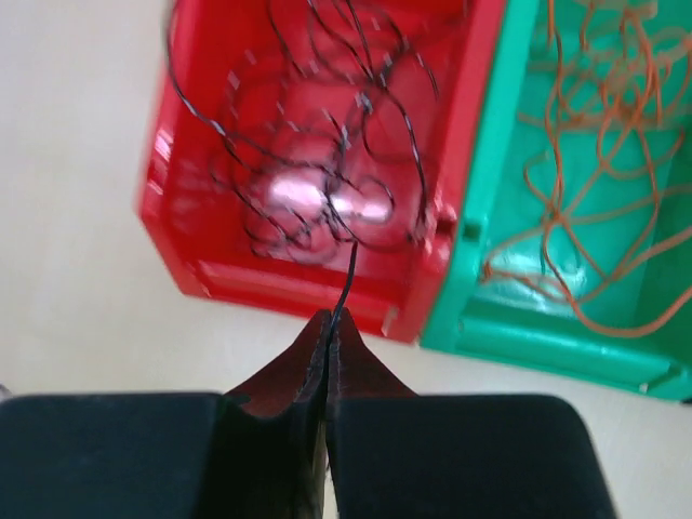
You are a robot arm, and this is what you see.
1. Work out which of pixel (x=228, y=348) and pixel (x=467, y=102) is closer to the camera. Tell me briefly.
It looks like pixel (x=467, y=102) is nearer.
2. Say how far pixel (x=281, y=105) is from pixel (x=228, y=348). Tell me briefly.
About 138mm.
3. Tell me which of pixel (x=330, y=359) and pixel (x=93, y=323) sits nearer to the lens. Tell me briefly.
Pixel (x=330, y=359), by the look of it.
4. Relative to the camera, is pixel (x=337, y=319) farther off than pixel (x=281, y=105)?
Nope.
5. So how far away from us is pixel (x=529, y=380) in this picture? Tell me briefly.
Its depth is about 231mm.
